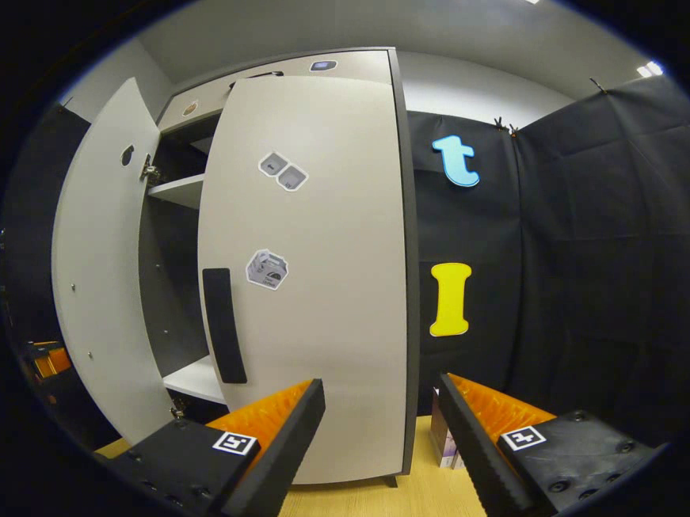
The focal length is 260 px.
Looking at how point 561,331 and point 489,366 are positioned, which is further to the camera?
point 489,366

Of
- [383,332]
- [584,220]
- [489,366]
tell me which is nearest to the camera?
[383,332]

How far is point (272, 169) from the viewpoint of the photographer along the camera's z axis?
0.323m

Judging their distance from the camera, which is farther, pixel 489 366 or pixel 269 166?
pixel 489 366

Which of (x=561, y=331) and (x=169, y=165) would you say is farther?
(x=561, y=331)

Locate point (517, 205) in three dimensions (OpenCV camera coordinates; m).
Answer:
(0.770, -0.283, 0.929)

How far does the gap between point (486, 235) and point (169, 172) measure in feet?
3.612

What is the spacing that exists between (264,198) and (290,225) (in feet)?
0.188

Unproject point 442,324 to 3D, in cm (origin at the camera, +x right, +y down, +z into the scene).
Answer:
(37.8, 29.4, 90.9)

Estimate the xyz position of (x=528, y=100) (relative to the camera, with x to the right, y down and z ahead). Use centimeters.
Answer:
(119.0, -125.9, 104.8)

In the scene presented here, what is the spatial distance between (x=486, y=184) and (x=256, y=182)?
0.986 metres

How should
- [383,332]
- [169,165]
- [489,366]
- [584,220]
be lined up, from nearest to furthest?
[383,332] < [169,165] < [584,220] < [489,366]

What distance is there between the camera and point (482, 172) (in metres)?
0.938

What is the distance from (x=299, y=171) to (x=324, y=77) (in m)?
0.236

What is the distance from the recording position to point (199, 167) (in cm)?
57.4

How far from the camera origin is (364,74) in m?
0.349

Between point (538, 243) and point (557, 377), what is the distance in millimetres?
644

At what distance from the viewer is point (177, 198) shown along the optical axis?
0.467 metres

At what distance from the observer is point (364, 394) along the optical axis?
1.019ft

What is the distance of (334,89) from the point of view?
34.0 cm

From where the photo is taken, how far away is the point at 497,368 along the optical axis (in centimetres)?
89.8

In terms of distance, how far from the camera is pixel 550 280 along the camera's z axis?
0.752 meters

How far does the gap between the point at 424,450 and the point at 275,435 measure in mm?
731
